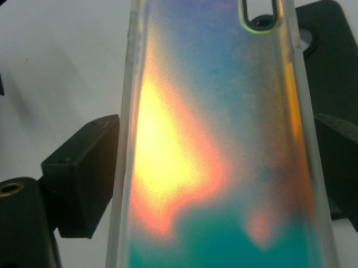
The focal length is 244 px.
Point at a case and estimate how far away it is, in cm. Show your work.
Pixel: (213, 138)
Edges: (121, 134), (316, 134)
Size in the image = 316 − 121 = 195 px
Physical size ≈ 7.2 cm
Distance = focal length × physical size / size in the image = 244 × 7.2 / 195 = 9.0 cm
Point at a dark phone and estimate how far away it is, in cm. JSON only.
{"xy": [342, 73], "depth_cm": 16.8}
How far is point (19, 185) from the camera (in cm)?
6.7
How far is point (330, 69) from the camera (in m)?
0.172
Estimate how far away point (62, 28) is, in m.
0.306
